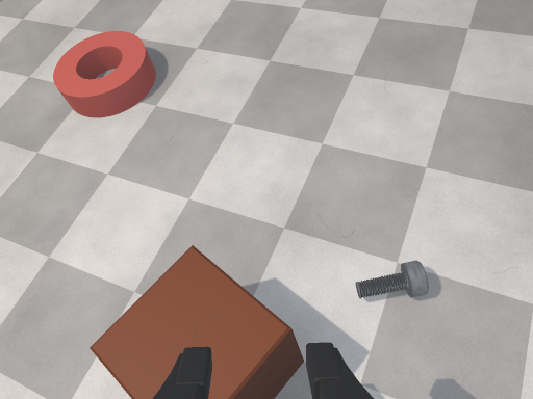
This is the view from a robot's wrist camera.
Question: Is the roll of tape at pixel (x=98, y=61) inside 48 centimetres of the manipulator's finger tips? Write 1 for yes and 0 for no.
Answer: 1

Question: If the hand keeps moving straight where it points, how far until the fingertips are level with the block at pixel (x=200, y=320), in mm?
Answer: approximately 35 millimetres

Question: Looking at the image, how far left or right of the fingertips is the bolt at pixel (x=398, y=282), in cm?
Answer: 6.1 centimetres to the right

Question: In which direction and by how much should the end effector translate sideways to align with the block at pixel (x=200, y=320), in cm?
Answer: 2.0 centimetres to the left

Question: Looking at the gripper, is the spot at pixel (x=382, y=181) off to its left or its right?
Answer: right

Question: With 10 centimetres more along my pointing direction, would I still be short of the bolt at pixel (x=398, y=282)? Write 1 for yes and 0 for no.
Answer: 0

